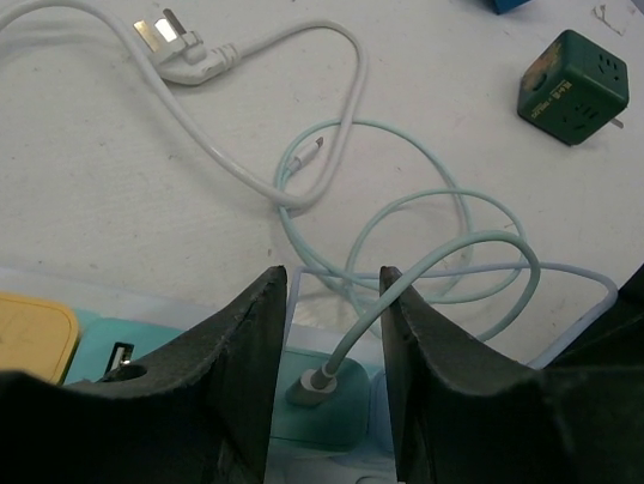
**Question:** Compared to the dark green cube adapter, does the white plug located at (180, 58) lie to the left or the right in this wrist-camera image?
**Answer:** left

**Question:** Along the gripper's pointing axis, does a displacement of 30 cm bring the fingertips beyond the plane level with the white plug? Yes or no?
**Answer:** yes

